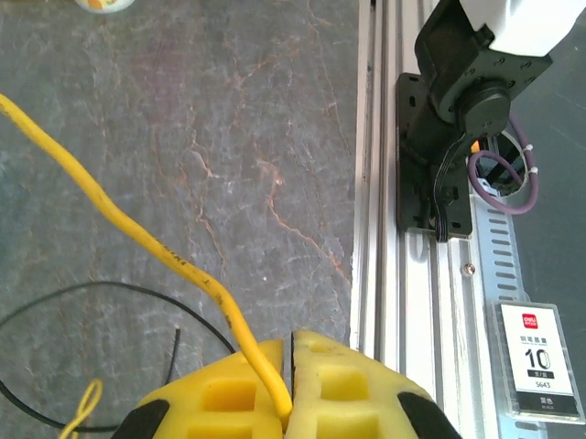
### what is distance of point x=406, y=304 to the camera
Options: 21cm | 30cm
30cm

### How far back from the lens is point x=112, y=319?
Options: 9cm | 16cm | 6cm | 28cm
28cm

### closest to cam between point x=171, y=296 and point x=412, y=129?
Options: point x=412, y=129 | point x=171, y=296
point x=171, y=296

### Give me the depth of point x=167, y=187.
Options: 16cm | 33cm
33cm

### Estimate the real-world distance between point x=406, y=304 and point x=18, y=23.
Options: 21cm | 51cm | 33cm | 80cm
51cm

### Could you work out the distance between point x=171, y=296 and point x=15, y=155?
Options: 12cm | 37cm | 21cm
21cm

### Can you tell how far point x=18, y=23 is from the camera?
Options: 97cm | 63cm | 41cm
41cm

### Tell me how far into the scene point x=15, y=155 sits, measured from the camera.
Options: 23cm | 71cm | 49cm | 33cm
33cm

